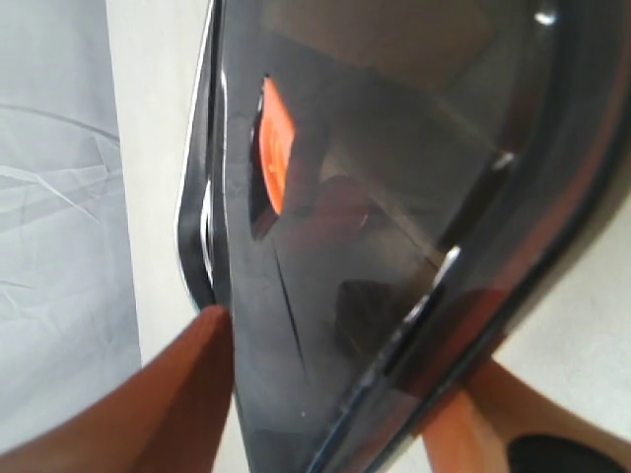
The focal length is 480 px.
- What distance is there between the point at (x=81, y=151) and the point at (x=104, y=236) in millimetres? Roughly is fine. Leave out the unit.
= 112
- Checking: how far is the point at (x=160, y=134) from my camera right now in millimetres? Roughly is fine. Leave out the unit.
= 427
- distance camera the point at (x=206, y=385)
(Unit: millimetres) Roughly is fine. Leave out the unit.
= 95
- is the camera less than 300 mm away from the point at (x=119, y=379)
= no
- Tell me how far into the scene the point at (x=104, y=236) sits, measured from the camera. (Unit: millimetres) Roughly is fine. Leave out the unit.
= 615
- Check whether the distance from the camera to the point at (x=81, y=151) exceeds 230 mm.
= yes
